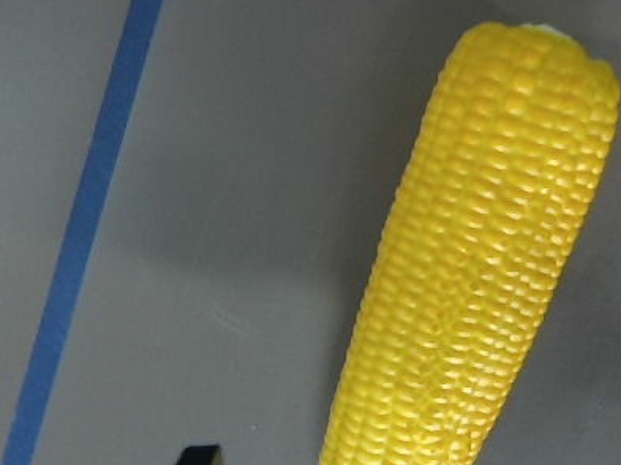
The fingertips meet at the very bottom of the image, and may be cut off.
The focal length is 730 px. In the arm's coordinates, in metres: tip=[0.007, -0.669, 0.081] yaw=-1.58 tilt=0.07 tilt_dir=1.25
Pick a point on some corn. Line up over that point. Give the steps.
Corn: pixel (496, 187)
Spot straight below the gripper: (439, 404)
Gap right in the image ≈ 0.015 m
Gap up in the image ≈ 0.058 m
Image right, in the arm's axes = (cos(yaw), sin(yaw)) = (cos(-1.58), sin(-1.58)) = (-0.009, -1.000)
Image up, in the arm's axes = (-sin(yaw), cos(yaw)) = (1.000, -0.009)
Move = gap right × image right + gap up × image up = 0.015 × (-0.009, -1.000) + 0.058 × (1.000, -0.009) = (0.058, -0.016) m
Goal = tip + move = (0.007, -0.669) + (0.058, -0.016) = (0.065, -0.685) m
Distance to move = √(0.058² + (-0.016)²) = 0.060 m
Lined up already (within 0.02 m)? 0.060 ≥ 0.02, so no
